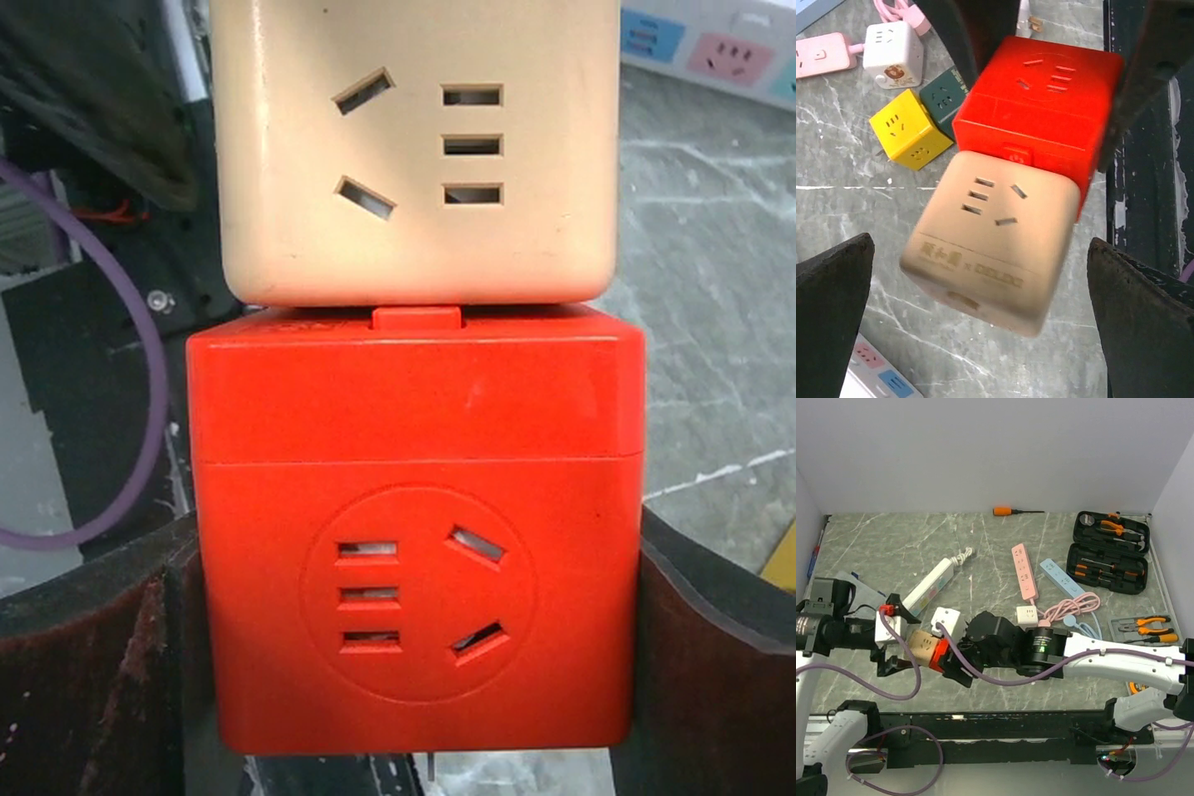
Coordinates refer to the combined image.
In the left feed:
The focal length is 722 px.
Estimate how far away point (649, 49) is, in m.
0.351
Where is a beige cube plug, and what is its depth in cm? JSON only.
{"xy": [416, 148], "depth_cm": 9.6}
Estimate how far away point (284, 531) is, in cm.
9.3
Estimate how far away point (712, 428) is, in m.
0.349
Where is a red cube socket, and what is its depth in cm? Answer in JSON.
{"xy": [416, 565], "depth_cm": 9.4}
